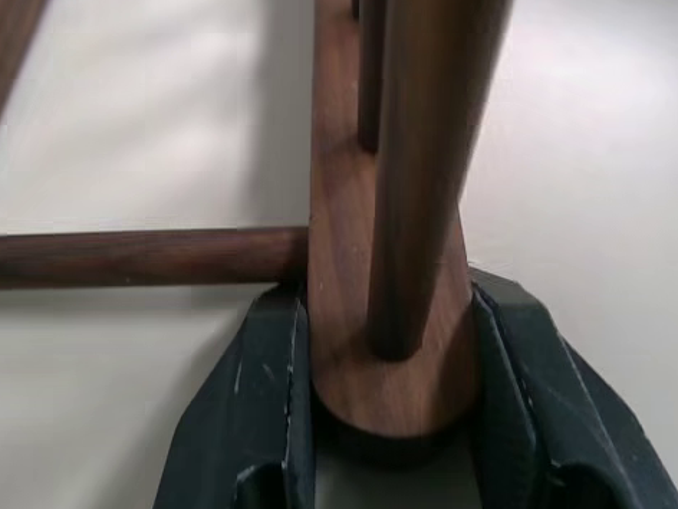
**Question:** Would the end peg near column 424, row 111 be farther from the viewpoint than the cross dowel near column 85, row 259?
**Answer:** Nope.

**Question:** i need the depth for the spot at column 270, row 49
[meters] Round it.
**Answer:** About 0.14 m.

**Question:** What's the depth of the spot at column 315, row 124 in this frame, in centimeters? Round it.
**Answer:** About 11 cm.

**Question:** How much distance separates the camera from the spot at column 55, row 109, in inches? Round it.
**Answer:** About 5 in.

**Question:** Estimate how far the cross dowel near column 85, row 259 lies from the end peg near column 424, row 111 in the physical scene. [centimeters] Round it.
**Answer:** About 7 cm.

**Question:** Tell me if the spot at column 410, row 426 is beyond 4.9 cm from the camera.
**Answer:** Yep.

